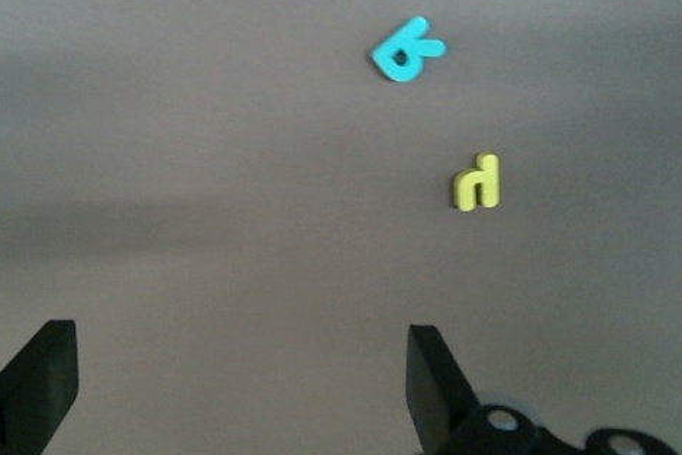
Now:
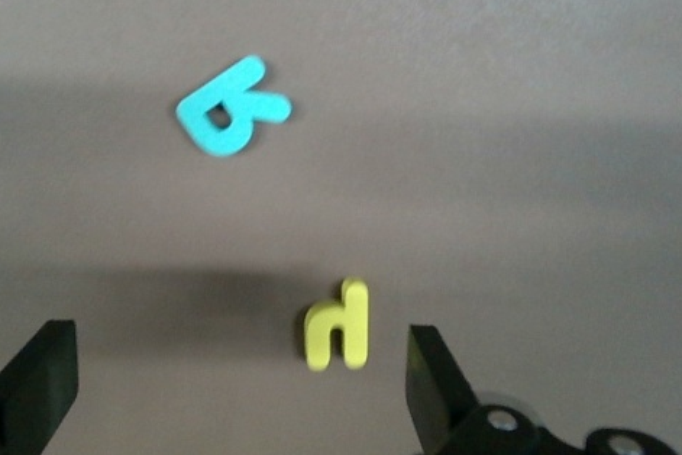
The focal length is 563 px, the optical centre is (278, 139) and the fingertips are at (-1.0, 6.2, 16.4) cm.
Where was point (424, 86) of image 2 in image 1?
[537, 15]
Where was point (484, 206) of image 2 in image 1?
[582, 90]
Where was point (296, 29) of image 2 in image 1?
out of view
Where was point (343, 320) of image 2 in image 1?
[482, 178]
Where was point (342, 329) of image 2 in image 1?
[481, 183]
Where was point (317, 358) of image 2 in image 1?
[465, 203]
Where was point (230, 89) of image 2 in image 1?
[405, 38]
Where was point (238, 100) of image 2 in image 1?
[410, 45]
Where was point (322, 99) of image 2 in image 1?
[466, 37]
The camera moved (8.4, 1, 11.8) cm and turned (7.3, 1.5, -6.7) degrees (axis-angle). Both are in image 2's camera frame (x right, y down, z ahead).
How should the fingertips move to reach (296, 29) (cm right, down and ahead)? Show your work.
Same point in image 1: out of view, so can't triangulate
Depth by eye ≈ 20.0 cm
Right of the camera = (x - centre x) · depth / focal length = (296 - 278) · 20.0 / 563 = 0.6 cm
Down from the camera = (y - centre y) · depth / focal length = (29 - 139) · 20.0 / 563 = -3.9 cm
Offset = (right, down, depth) - fingertips = (0.6, -3.9, 20.0) - (-1.0, 6.2, 16.4) = (1.6, -10.1, 3.6) cm
Between the fingers? no
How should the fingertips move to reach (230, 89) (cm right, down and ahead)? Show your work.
Same point in image 1: (405, 38)
Lens distortion: small
Corrected for the turn = (405, 38) rotated by (-7.3, -1.5, 6.7) degrees = (395, 125)
Shift in x = 395 - 230 = 165 px
Pixels from centre = 395 - 278 = 117 px
Depth = (focal length · move right - pixels from centre · move ahead) / shift = (563 · 8.4 - 117 · 11.8) / 165 = (4729.2 - 1380.6) / 165 = 3348.6 / 165 = 20.3 cm
Right of the camera = (x - centre x) · depth / focal length = (230 - 278) · 20.3 / 563 = -1.7 cm
Down from the camera = (y - centre y) · depth / focal length = (89 - 139) · 20.3 / 563 = -1.8 cm
Offset = (right, down, depth) - fingertips = (-1.7, -1.8, 20.3) - (-1.0, 6.2, 16.4) = (-0.7, -8.0, 3.9) cm
Between the fingers? no
